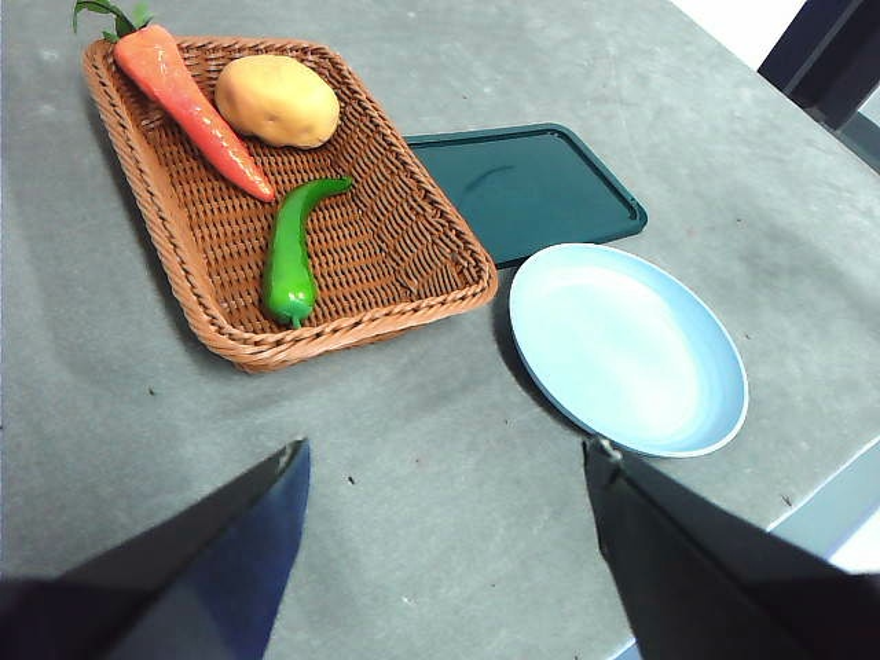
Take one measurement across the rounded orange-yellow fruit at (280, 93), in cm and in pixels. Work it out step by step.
Real size ≈ 6.5 cm
Edges: (262, 140), (295, 58)
Size in pixels = √((295 - 262)² + (140 - 58)²) = 88 px
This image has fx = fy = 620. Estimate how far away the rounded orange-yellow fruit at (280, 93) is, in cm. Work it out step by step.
Depth = focal length × real size / size in pixels = 620 × 6.5 / 88 = 45.8 cm
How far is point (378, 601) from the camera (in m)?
0.32
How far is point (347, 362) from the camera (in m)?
0.41
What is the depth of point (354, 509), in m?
0.35
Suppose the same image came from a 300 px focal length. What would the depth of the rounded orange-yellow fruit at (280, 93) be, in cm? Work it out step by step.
Depth = focal length × real size / size in pixels = 300 × 6.5 / 88 = 22.2 cm
